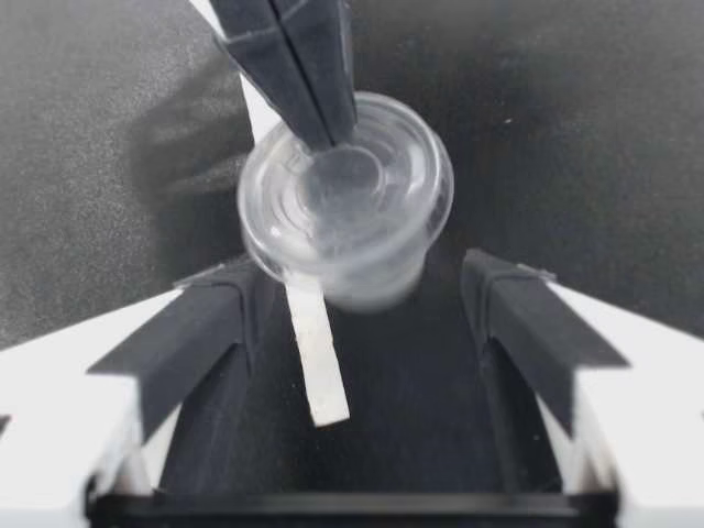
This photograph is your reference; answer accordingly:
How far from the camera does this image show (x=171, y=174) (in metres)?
0.20

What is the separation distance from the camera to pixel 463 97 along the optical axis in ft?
0.62

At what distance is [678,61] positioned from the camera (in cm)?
18.0

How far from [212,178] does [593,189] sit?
0.10 meters

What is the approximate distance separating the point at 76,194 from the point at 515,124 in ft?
0.42

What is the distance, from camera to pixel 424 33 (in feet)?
0.67

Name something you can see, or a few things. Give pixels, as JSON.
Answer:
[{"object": "cup", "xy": [347, 213]}]

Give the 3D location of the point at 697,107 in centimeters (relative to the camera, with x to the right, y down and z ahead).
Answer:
(8.7, -4.1, 17.3)

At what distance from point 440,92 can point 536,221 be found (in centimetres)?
4.8

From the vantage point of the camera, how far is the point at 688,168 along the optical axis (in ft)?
0.55

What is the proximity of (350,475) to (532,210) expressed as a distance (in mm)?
77

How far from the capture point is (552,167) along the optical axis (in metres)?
0.18

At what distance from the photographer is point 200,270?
0.622 feet

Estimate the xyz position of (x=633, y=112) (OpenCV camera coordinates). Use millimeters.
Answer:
(72, -41, 177)

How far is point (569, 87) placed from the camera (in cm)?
18.4

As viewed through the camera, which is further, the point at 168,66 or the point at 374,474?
the point at 168,66
